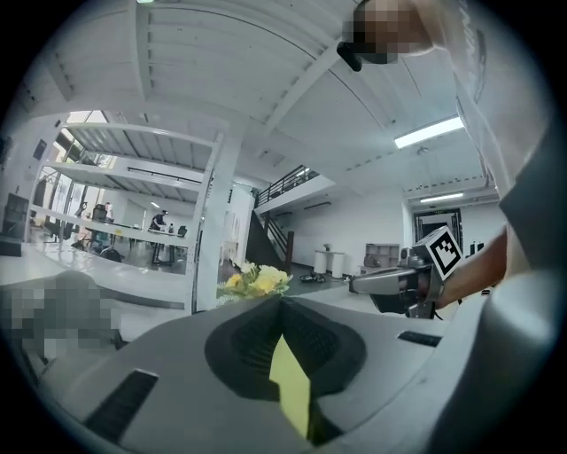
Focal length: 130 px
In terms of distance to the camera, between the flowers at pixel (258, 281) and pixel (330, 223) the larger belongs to pixel (330, 223).
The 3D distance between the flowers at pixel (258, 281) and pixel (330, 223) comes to 454 cm.
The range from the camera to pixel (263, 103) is 147 cm.
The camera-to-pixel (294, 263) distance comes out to 562 cm.
